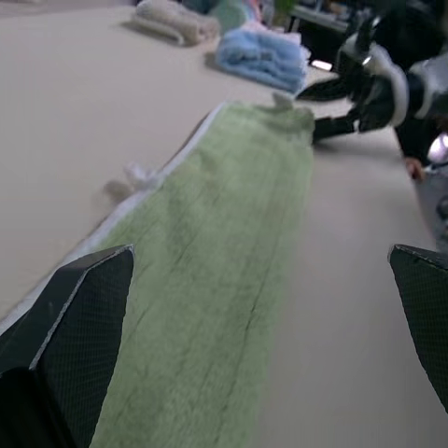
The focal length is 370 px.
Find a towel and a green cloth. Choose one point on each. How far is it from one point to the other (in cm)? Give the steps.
Towel: pixel (265, 56), depth: about 58.3 cm
Green cloth: pixel (213, 240), depth: about 23.4 cm
Difference in the image plane: about 28.9 cm
Depth difference = 58.3 - 23.4 = 34.9 cm
Distance = sqrt(difference in the image plane^2 + depth difference^2) = sqrt(28.9^2 + 34.9^2) = 45.3 cm
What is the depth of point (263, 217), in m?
0.272
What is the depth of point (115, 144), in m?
0.298
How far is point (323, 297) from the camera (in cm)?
22.1
